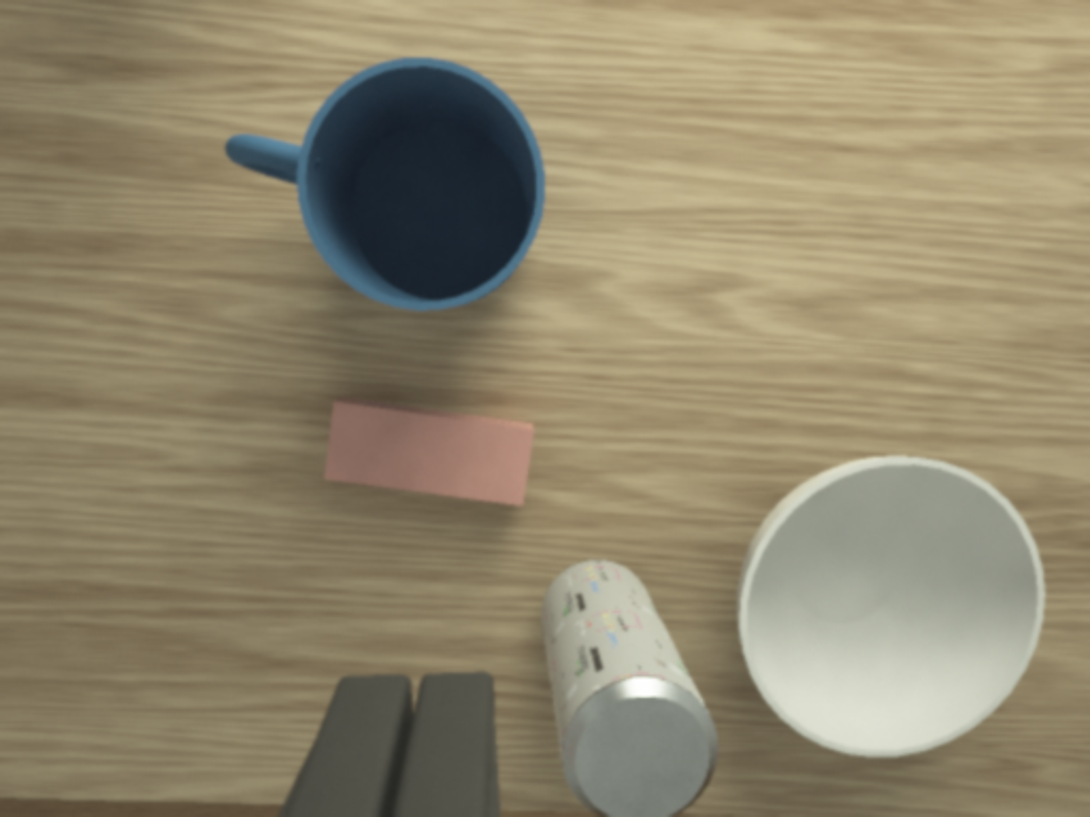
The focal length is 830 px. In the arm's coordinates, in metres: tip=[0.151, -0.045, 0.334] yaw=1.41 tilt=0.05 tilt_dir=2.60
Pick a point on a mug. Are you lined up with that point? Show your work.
Mug: at (414, 181)
Where the gripper would land: (475, 423)
Error right in the image ≈ -0.026 m
Error up in the image ≈ 0.108 m
Image right, in the arm's axes = (cos(yaw), sin(yaw)) = (cos(1.41), sin(1.41)) = (0.160, 0.987)
Image up, in the arm's axes = (-sin(yaw), cos(yaw)) = (-0.987, 0.160)
Move = error right × image right + error up × image up = -0.026 × (0.160, 0.987) + 0.108 × (-0.987, 0.160) = (-0.111, -0.008) m
New position = tip + move = (0.151, -0.045) + (-0.111, -0.008) = (0.040, -0.053) m
Length of the move = √((-0.111)² + (-0.008)²) = 0.111 m
Lined up (within 0.02 m)? 0.111 ≥ 0.02, so no
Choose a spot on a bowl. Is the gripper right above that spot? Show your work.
Bowl: at (890, 605)
Where the gripper would land: (475, 423)
Error right in the image ≈ 0.202 m
Error up in the image ≈ -0.098 m
Image right, in the arm's axes = (cos(yaw), sin(yaw)) = (cos(1.41), sin(1.41)) = (0.160, 0.987)
Image up, in the arm's axes = (-sin(yaw), cos(yaw)) = (-0.987, 0.160)
Move = error right × image right + error up × image up = 0.202 × (0.160, 0.987) + (-0.098) × (-0.987, 0.160) = (0.129, 0.184) m
New position = tip + move = (0.151, -0.045) + (0.129, 0.184) = (0.280, 0.139) m
Length of the move = √(0.129² + 0.184²) = 0.225 m
Lined up (within 0.02 m)? 0.225 ≥ 0.02, so no
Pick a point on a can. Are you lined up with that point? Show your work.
Can: at (622, 696)
Where the gripper would land: (475, 423)
Error right in the image ≈ 0.049 m
Error up in the image ≈ -0.074 m
Image right, in the arm's axes = (cos(yaw), sin(yaw)) = (cos(1.41), sin(1.41)) = (0.160, 0.987)
Image up, in the arm's axes = (-sin(yaw), cos(yaw)) = (-0.987, 0.160)
Move = error right × image right + error up × image up = 0.049 × (0.160, 0.987) + (-0.074) × (-0.987, 0.160) = (0.081, 0.037) m
New position = tip + move = (0.151, -0.045) + (0.081, 0.037) = (0.232, -0.008) m
Length of the move = √(0.081² + 0.037²) = 0.089 m
Lined up (within 0.02 m)? 0.089 ≥ 0.02, so no
